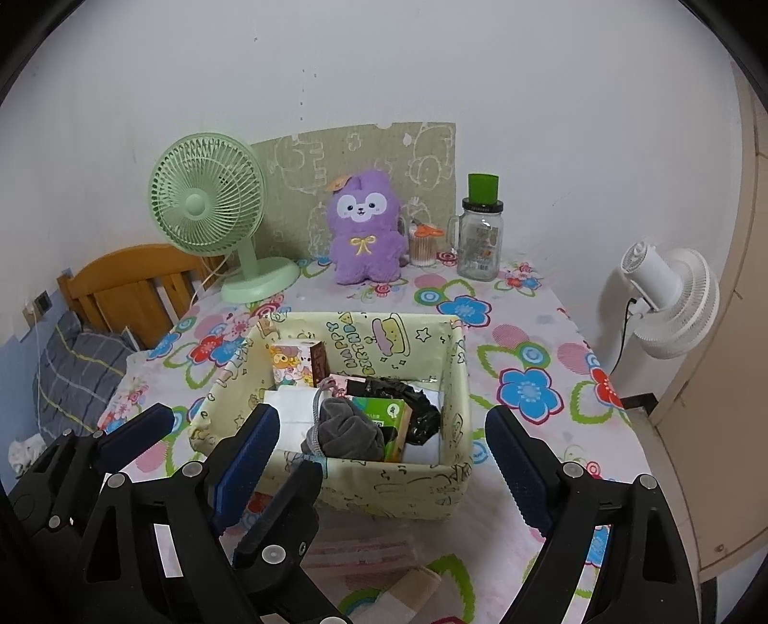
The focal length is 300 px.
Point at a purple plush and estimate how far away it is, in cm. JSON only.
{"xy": [367, 231], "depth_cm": 49.2}
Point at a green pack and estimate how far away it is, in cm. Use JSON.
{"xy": [389, 415], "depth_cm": 22.7}
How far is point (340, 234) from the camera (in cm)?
50.6
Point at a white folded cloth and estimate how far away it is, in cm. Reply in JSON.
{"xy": [293, 408], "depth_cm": 24.4}
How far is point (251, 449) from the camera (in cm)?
8.5
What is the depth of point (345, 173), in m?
0.541
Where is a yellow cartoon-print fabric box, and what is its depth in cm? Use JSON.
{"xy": [456, 379], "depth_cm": 20.6}
